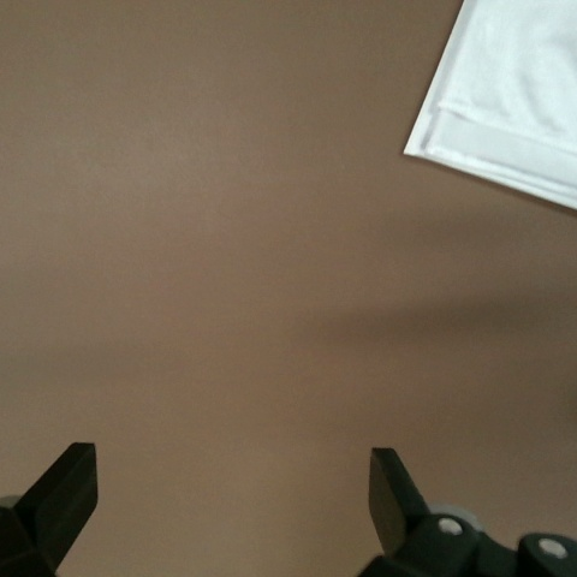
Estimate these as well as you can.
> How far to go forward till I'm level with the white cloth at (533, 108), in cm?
Roughly 23.8 cm.
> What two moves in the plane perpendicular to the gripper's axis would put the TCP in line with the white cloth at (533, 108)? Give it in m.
The gripper should go 0.234 m to the right and 0.196 m up.
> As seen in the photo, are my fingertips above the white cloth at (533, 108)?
No.
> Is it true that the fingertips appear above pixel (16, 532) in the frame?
Yes.
